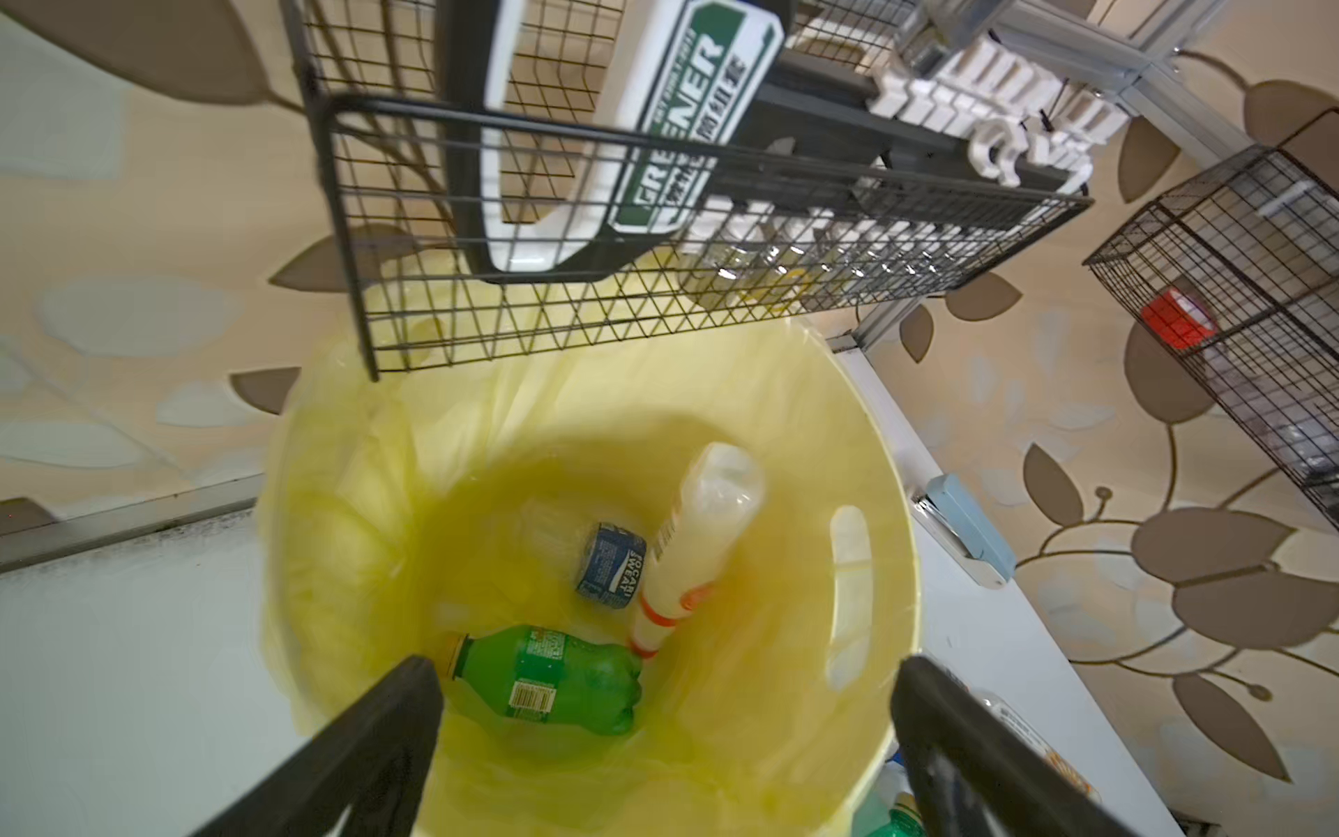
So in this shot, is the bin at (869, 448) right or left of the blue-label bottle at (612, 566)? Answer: right
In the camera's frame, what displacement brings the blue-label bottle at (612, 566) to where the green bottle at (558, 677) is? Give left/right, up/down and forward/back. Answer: left 3.2 centimetres, down 5.9 centimetres, back 4.6 centimetres
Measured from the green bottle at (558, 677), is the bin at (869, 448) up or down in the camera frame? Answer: up
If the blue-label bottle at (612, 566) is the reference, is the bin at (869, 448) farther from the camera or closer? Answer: closer
